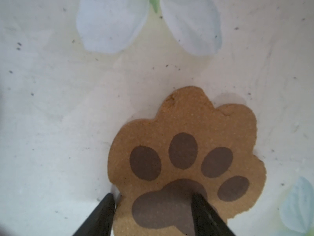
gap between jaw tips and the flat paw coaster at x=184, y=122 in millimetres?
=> 57 millimeters.
